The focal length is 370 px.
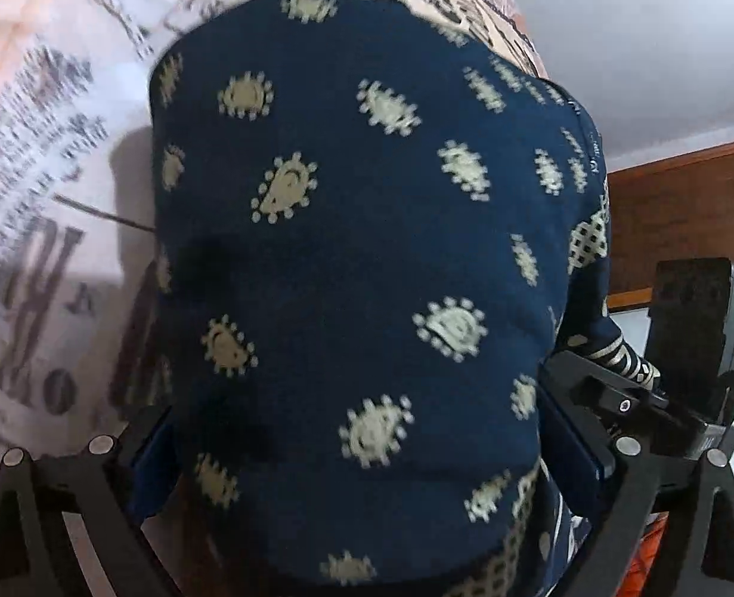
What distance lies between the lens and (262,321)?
0.062 metres

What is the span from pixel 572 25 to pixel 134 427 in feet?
5.612

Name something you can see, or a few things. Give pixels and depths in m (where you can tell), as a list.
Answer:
- garment [352, 286]: 0.061 m
- bedsheet [24, 215]

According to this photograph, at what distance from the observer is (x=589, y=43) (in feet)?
3.492

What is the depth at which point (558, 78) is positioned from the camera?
1317 mm

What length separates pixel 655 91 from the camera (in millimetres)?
1178

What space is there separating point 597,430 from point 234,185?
9.7 cm

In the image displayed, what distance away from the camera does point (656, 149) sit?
158.1 cm

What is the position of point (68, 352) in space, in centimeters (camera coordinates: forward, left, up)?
(8.9, 9.6, -2.0)

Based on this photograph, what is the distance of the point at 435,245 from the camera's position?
0.063 metres

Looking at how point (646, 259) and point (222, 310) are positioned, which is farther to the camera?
point (646, 259)

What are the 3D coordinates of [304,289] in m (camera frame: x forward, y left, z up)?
(0.061, 0.010, 0.001)

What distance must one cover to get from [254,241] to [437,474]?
0.173 feet

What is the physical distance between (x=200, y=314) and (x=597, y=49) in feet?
5.886

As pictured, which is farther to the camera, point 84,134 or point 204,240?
point 84,134

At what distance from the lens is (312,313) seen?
61mm

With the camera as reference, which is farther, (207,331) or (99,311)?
(99,311)

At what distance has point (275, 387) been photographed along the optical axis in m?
0.061
